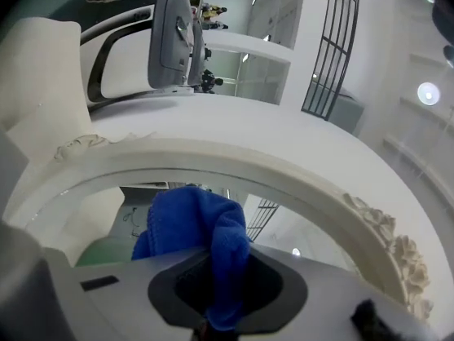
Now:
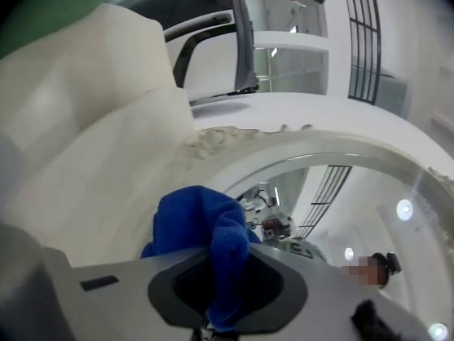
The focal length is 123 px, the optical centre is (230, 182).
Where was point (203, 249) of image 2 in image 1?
on the gripper
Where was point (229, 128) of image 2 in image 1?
[93, 135]
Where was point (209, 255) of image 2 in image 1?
on the gripper
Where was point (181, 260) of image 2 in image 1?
on the gripper
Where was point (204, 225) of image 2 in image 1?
on the gripper
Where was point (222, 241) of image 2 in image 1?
on the gripper
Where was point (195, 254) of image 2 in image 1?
on the gripper
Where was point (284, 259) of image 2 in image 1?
on the gripper
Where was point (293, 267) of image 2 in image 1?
on the gripper
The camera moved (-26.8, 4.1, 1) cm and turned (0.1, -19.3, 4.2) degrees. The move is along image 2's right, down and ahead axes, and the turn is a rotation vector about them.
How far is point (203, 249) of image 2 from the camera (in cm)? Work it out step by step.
Same point in image 1: it moves with the camera, so can't triangulate
Estimated depth ≈ 8.9 cm
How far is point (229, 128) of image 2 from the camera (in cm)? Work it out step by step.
Same point in image 1: (93, 135)
Lens distortion: too large to triangulate
Estimated depth ≈ 30.0 cm
